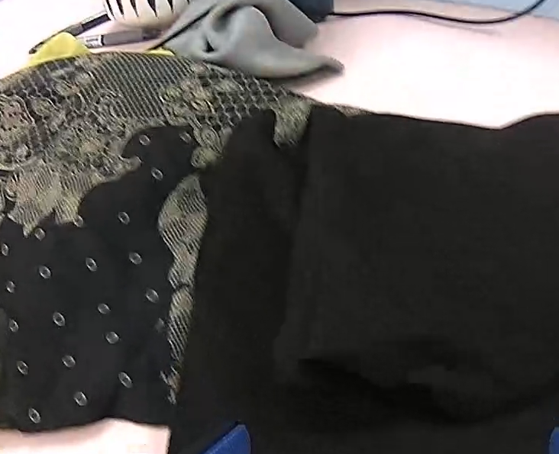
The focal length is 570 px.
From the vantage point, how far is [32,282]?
0.24m

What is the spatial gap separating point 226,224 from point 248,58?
13.2cm

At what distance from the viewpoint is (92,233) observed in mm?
255

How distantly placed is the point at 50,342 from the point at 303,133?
0.15m

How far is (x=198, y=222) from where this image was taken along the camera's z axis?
0.860ft

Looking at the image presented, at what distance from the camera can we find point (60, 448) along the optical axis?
0.21 m

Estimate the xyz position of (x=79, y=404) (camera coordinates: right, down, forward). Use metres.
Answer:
(-0.084, 0.068, 0.214)

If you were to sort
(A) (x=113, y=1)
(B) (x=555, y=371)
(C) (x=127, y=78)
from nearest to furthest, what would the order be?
(B) (x=555, y=371)
(C) (x=127, y=78)
(A) (x=113, y=1)

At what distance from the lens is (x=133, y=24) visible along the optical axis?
43.4 centimetres

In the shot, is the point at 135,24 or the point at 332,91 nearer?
the point at 332,91

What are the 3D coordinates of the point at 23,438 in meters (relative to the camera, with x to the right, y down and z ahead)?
(-0.113, 0.084, 0.214)

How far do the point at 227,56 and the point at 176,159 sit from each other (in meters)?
0.08

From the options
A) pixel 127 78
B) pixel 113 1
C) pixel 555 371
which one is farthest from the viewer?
pixel 113 1

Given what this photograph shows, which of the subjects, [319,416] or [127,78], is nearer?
[319,416]

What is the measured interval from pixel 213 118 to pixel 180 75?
0.114ft

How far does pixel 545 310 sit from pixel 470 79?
0.19m

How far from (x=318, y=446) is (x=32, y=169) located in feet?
0.64

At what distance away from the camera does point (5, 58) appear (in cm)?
50.2

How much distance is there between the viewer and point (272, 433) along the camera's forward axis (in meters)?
0.19

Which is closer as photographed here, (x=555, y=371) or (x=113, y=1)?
(x=555, y=371)

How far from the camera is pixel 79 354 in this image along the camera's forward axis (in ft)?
0.75

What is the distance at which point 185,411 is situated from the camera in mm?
197

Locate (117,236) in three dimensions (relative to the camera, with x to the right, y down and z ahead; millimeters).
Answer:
(-75, 3, 256)
